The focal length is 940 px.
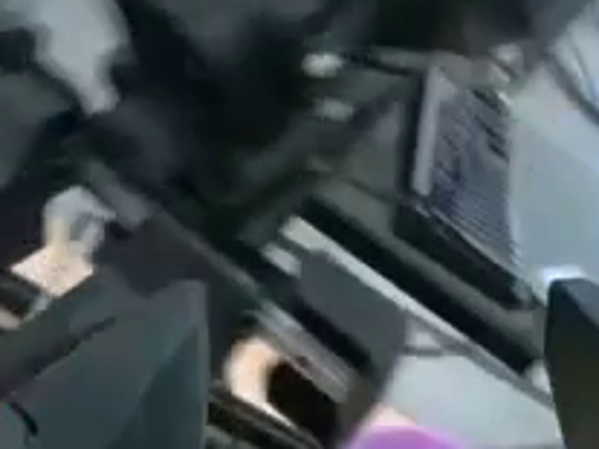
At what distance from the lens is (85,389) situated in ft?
0.255

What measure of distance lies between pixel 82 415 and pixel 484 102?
1285mm

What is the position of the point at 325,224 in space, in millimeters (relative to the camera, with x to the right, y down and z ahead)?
(26, -2, 971)

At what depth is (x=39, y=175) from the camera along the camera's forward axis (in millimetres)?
271

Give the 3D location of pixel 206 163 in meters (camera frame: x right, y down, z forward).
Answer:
(-0.027, -0.018, 0.270)

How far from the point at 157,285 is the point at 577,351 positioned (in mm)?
166

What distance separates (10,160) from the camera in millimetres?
263

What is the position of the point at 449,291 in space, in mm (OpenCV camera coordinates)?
(149, 64, 944)

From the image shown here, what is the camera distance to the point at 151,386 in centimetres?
7.9

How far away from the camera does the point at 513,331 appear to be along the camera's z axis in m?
0.945

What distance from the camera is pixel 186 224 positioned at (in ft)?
0.875

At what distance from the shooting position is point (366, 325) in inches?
11.10

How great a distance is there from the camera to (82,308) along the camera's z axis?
0.247 metres

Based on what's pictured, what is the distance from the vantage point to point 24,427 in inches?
2.82
